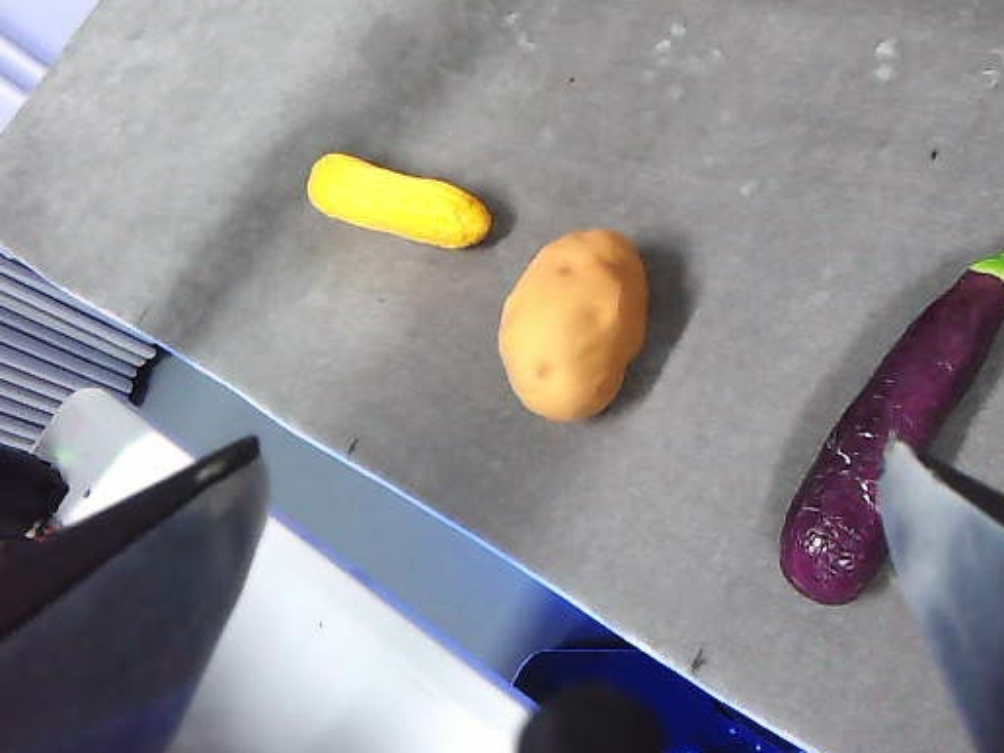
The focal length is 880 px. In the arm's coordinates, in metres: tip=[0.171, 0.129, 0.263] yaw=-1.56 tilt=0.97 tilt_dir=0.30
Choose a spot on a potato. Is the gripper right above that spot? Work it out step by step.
Potato: at (572, 324)
Spot straight below the gripper: (819, 677)
Offset right in the image ≈ -0.081 m
Offset up in the image ≈ 0.137 m
Image right, in the arm's axes = (cos(yaw), sin(yaw)) = (cos(-1.56), sin(-1.56)) = (0.011, -1.000)
Image up, in the arm's axes = (-sin(yaw), cos(yaw)) = (1.000, 0.011)
Move = offset right · image right + offset up · image up = -0.081 · (0.011, -1.000) + 0.137 · (1.000, 0.011) = (0.136, 0.083) m
Goal = tip + move = (0.171, 0.129) + (0.136, 0.083) = (0.307, 0.212) m
Length of the move = √(0.136² + 0.083²) = 0.159 m
Lined up (within 0.02 m)? 0.159 ≥ 0.02, so no
